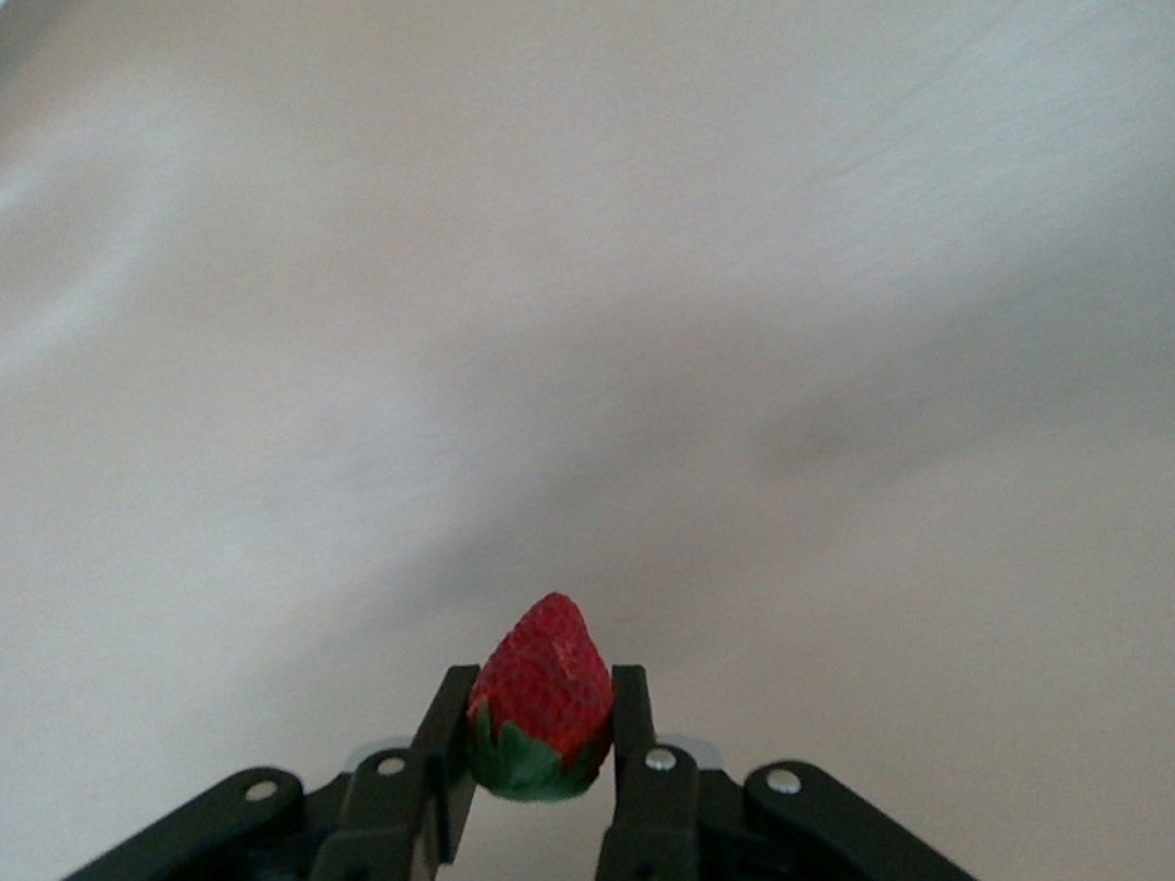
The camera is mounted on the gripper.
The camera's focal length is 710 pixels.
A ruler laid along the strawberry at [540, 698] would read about 4 centimeters.
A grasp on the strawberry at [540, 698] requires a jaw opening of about 3 centimeters.
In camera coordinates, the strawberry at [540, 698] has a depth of 14 centimeters.
